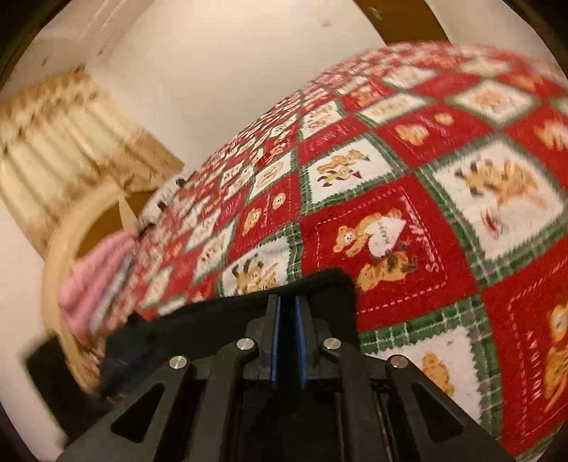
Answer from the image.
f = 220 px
For this photo, is point (164, 274) or point (248, 253) closer to the camera? Reply in plain English.
Point (248, 253), by the look of it.
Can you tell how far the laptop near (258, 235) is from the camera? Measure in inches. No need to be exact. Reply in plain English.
The camera can't see the laptop from here.
How far does point (179, 285) sit from the quilt near (426, 213)? Measure in inches. No need to be exact. Reply in plain English.
I get 12 inches.
